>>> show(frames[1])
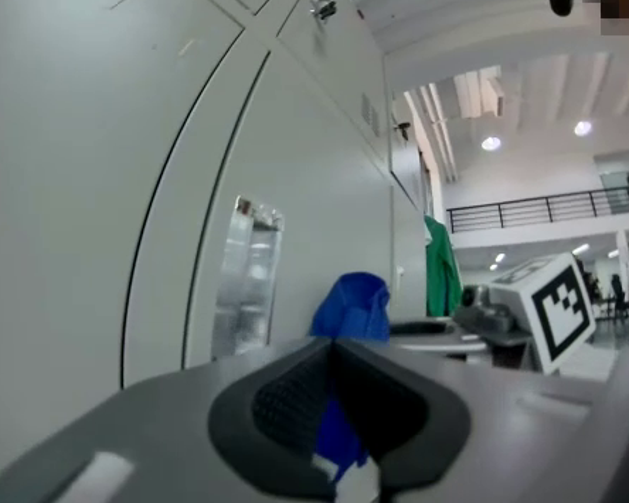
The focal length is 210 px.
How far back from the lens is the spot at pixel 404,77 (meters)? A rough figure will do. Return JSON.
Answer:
{"result_m": 1.16}
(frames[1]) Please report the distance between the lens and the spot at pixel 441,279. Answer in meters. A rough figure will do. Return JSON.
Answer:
{"result_m": 1.15}
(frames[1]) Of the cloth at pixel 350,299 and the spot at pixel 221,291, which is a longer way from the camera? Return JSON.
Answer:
{"result": "cloth at pixel 350,299"}
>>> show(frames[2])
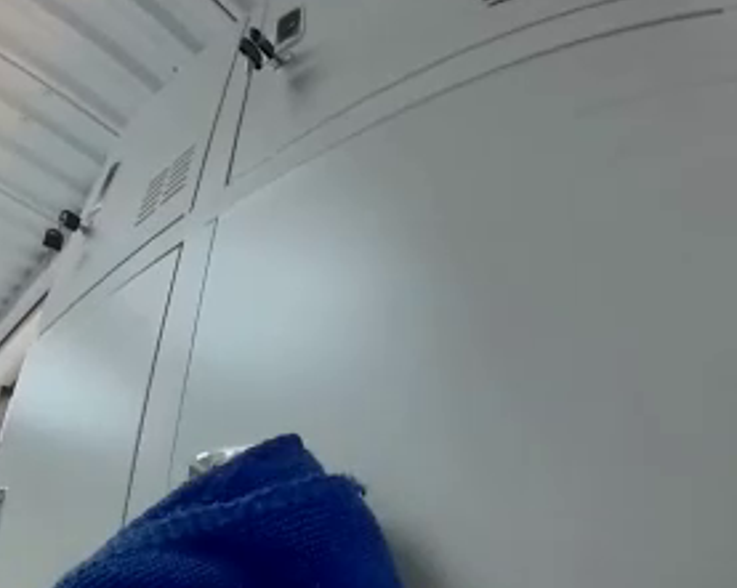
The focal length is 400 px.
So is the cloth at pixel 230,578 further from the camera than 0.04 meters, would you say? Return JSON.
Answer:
{"result": true}
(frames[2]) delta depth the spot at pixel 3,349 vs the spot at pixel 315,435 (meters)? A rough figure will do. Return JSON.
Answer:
{"result_m": 2.21}
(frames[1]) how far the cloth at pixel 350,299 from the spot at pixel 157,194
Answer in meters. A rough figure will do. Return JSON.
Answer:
{"result_m": 0.14}
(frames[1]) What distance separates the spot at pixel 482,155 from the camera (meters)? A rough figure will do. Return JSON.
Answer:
{"result_m": 4.51}
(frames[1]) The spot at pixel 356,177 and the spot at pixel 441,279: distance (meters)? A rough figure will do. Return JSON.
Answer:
{"result_m": 1.16}
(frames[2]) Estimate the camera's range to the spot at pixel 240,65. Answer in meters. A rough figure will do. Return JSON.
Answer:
{"result_m": 0.39}
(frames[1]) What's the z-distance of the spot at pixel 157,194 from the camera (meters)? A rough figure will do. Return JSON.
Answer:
{"result_m": 0.09}
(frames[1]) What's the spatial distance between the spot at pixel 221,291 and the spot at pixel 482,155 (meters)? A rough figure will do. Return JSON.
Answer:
{"result_m": 6.89}
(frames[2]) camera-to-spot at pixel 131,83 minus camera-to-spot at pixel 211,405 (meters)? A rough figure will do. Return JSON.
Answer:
{"result_m": 1.36}
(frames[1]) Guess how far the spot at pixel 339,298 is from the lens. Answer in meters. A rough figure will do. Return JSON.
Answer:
{"result_m": 0.16}
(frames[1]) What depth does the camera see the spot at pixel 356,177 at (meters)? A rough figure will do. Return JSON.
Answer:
{"result_m": 0.26}
